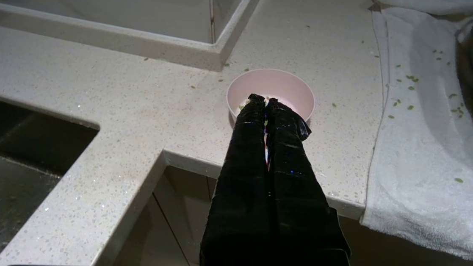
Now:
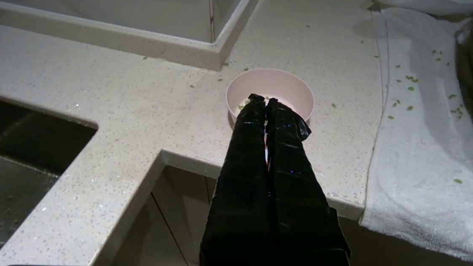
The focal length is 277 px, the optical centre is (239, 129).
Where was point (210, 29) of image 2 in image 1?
[210, 30]
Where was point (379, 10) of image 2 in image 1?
[379, 10]
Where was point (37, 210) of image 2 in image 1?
[40, 211]
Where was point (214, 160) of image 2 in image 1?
[215, 160]
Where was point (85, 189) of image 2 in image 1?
[87, 189]
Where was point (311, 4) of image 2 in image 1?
[311, 4]
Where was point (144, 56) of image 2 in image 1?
[145, 58]
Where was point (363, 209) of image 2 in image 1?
[363, 208]
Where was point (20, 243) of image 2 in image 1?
[23, 243]
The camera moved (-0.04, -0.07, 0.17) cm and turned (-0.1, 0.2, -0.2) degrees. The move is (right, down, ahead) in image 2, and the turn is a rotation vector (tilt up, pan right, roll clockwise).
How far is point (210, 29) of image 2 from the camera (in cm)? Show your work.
Match in image 1: (210, 30)
Lens distortion: small
Corrected for the turn = (210, 30) rotated by (0.1, -0.2, 0.2) degrees = (209, 29)
Parallax in x = 209 − 210 = -1 px, too small to triangulate
Depth ≈ 43.2 cm
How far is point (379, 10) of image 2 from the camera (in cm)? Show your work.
Match in image 1: (379, 10)
Lens distortion: small
Corrected for the turn = (379, 10) rotated by (0.1, -0.2, 0.2) degrees = (378, 10)
Parallax in x = 378 − 379 = -1 px, too small to triangulate
Depth ≈ 61.9 cm
